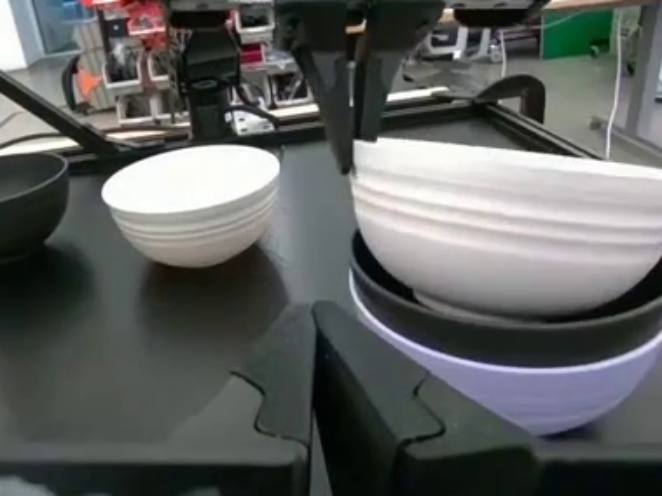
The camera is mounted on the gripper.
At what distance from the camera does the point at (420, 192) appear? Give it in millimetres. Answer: around 244 millimetres
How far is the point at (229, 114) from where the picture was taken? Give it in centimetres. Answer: around 69.8 centimetres
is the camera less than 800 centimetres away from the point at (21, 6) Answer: yes
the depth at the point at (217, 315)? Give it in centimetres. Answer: around 38.3 centimetres
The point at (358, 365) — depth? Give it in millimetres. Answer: around 77 millimetres
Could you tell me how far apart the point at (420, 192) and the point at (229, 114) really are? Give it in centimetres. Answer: around 50.5 centimetres
